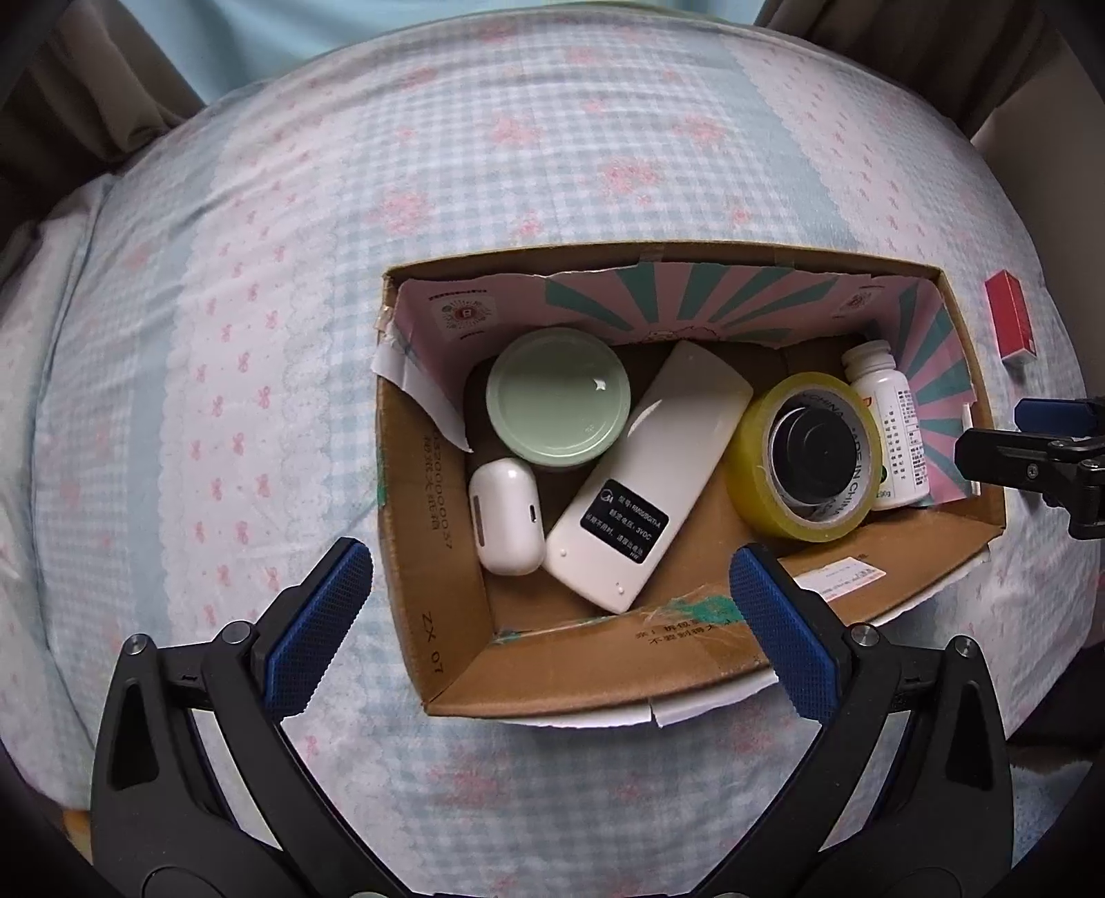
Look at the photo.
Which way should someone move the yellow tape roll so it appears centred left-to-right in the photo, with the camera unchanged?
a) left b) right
a) left
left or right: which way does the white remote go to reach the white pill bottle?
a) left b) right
b) right
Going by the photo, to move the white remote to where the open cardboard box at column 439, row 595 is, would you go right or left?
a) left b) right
a) left
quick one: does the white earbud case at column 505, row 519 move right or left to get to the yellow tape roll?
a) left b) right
b) right
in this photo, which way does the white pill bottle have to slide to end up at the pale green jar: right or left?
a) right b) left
b) left
